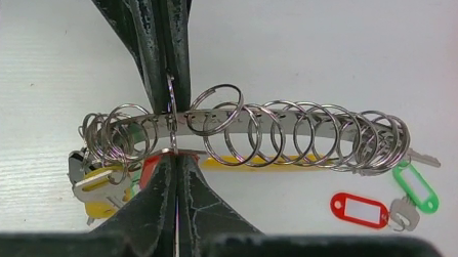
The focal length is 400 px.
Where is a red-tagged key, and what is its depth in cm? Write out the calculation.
Location: (355, 209)
Opposite edges: (331, 202), (388, 218)
Apparent span = √((388 - 331)² + (218 - 202)²) = 59 px
Actual span ≈ 4.8 cm
Depth = focal length · actual span / apparent span = 400 · 4.8 / 59 = 32.5 cm
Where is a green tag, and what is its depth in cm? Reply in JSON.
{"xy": [407, 176], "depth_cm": 33.8}
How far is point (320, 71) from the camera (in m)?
0.373
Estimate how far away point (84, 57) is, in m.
0.343
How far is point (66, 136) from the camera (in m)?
0.312
